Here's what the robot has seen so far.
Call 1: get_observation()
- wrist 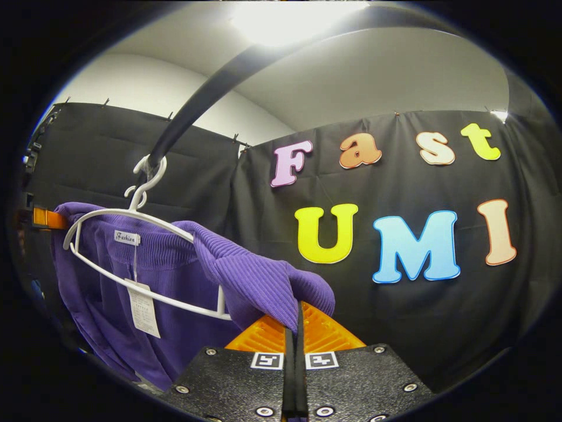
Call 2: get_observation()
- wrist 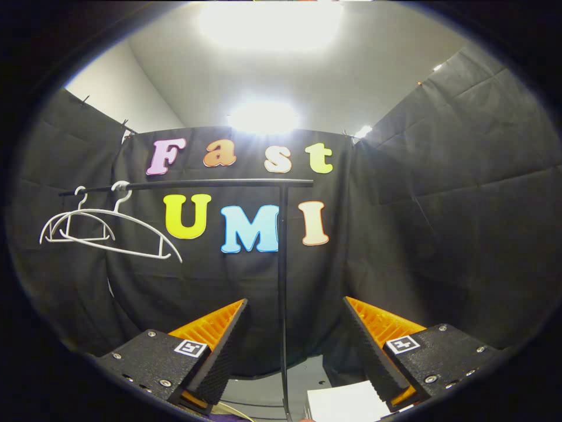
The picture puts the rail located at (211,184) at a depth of 353 millimetres.
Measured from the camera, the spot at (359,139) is 1125 millimetres away.
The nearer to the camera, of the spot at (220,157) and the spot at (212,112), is the spot at (220,157).
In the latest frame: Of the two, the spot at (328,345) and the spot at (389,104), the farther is the spot at (389,104).
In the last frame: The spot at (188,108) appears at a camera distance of 2452 millimetres.
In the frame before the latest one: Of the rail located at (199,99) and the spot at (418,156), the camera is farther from the spot at (418,156).
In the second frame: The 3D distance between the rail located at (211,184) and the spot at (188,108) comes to 3173 millimetres.
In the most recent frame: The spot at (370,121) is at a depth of 2864 millimetres.
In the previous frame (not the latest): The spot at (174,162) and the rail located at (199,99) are 1286 millimetres apart.
